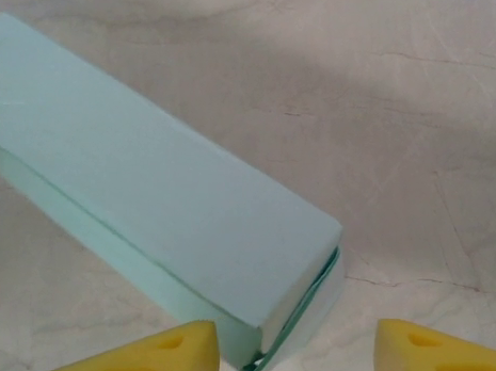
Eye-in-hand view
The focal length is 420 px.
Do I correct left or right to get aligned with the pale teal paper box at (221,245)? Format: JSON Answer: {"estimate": "left"}
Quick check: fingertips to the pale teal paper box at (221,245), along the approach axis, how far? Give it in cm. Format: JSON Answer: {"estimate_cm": 2.7}
